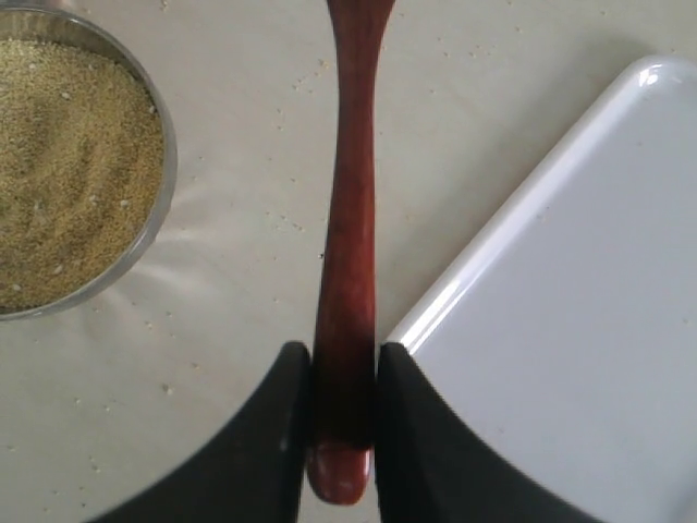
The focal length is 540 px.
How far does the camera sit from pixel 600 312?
0.296m

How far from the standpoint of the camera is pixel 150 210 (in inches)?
9.73

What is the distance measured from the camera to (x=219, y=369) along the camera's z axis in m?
0.283

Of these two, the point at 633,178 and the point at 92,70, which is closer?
the point at 92,70

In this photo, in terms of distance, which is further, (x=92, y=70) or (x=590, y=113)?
(x=590, y=113)

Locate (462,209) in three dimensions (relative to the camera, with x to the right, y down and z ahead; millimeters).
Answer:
(66, -16, 303)

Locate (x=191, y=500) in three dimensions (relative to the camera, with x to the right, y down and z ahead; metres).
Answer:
(-0.018, 0.030, 0.063)

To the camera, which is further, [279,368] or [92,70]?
[92,70]

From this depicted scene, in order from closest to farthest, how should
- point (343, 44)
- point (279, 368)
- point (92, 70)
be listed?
1. point (279, 368)
2. point (343, 44)
3. point (92, 70)

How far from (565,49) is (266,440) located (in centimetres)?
31.6

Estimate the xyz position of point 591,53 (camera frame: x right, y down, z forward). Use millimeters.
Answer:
(146, -110, 322)

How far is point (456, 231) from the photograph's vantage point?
0.301 metres

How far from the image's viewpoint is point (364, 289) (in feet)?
0.358

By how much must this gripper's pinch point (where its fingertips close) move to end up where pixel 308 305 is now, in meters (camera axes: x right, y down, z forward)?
(-0.020, 0.005, 0.170)

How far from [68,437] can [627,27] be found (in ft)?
1.273

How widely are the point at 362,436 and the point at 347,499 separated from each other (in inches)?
0.44

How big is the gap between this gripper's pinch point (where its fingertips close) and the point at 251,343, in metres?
0.175

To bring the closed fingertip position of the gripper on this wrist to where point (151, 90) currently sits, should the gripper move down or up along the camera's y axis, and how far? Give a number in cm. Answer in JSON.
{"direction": "up", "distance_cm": 9.6}

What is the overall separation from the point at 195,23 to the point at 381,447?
11.13 inches

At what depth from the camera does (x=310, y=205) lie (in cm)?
29.9

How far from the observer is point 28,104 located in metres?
0.261

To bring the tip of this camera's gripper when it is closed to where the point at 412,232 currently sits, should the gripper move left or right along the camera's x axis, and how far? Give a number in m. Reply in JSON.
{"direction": "right", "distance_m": 0.037}

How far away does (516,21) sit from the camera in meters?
0.323

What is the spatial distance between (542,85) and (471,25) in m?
0.055

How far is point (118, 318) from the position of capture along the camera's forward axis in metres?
0.284

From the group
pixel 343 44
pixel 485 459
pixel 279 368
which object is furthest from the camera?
pixel 343 44

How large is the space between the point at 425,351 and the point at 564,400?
7.8 centimetres
